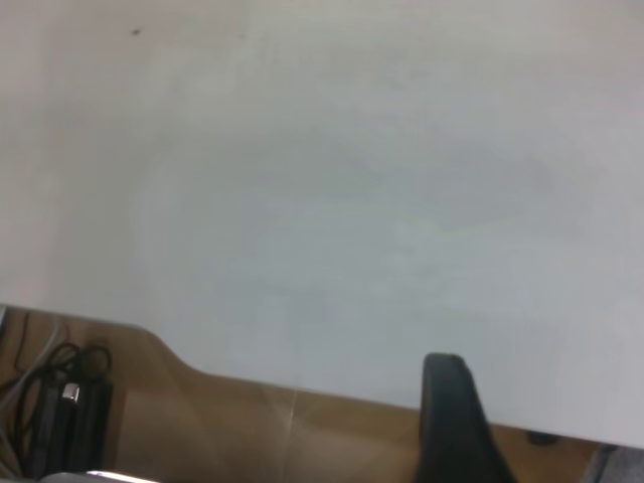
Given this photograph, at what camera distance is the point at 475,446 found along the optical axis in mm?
91

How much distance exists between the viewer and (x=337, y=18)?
51.8 centimetres

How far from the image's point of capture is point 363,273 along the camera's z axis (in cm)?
45.6

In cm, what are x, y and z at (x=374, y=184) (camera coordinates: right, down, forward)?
(4.5, -4.8, 47.5)

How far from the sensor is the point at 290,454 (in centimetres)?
142.0

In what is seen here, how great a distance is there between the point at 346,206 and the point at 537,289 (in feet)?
0.499

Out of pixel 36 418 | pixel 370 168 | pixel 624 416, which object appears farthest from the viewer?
pixel 36 418

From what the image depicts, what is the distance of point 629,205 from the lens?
0.455 m

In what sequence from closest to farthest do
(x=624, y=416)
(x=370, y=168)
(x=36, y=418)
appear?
(x=624, y=416) < (x=370, y=168) < (x=36, y=418)

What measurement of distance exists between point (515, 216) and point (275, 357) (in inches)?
8.14

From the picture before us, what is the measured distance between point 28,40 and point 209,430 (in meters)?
1.097

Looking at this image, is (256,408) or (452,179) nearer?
(452,179)

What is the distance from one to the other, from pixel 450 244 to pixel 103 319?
0.875 ft

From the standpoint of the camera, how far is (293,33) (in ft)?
1.697

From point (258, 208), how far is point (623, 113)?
0.954 feet

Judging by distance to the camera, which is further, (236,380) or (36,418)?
(36,418)

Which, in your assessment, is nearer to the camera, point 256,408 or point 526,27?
point 526,27

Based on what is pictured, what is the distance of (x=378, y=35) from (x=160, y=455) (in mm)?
1220

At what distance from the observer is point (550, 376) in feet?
1.400

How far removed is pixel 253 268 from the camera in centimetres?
46.5

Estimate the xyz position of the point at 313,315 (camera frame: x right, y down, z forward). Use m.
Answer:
(-0.002, 0.051, 0.451)

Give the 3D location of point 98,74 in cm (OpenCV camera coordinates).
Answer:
(-18.4, -14.5, 52.1)

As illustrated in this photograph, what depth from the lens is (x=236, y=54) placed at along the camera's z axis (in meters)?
0.516
